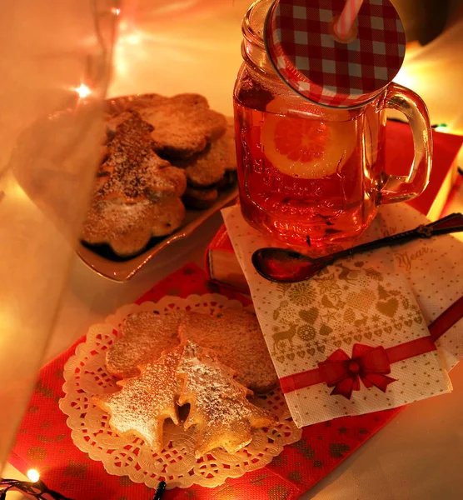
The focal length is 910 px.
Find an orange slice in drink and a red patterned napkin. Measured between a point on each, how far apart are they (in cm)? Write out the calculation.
Orange slice in drink: at (306, 142), depth ≈ 50.0 cm
Red patterned napkin: at (99, 484), depth ≈ 49.8 cm
Gap in the image plane ≈ 21.8 cm
Depth gap = 50.0 − 49.8 = 0.2 cm
Total distance = √(gap in the image plane² + depth gap²) = √(21.8² + 0.2²) = 21.8 cm
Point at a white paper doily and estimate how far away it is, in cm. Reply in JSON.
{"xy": [176, 437], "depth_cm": 51.1}
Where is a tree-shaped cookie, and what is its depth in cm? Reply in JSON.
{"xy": [216, 402], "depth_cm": 50.1}
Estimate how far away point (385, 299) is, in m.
0.532
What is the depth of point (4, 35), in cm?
43.5
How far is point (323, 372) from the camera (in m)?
0.518
